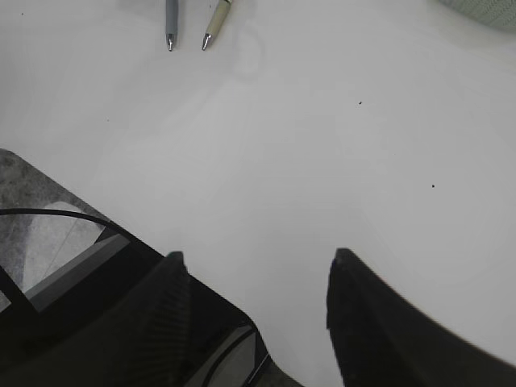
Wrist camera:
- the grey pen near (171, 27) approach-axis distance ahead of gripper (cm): 34.9
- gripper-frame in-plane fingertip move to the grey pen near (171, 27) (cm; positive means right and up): -8.2, 4.4
